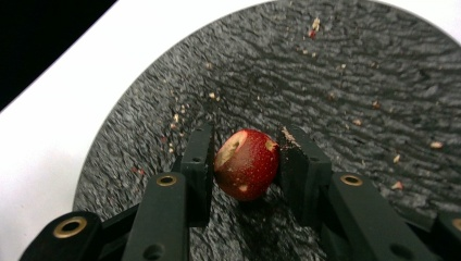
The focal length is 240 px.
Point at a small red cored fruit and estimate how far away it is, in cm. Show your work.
Location: (247, 156)
Endpoints: (227, 192), (266, 134)
Apparent size = sqrt((266 - 227)**2 + (192 - 134)**2) = 70 px
Real size ~ 2.7 cm
Distance from the camera = focal length * real size / apparent size = 240 * 2.7 / 70 = 9.3 cm
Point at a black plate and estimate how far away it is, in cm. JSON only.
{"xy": [282, 76], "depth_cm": 14.2}
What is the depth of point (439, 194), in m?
0.075
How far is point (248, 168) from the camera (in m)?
0.088
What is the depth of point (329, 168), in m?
0.068
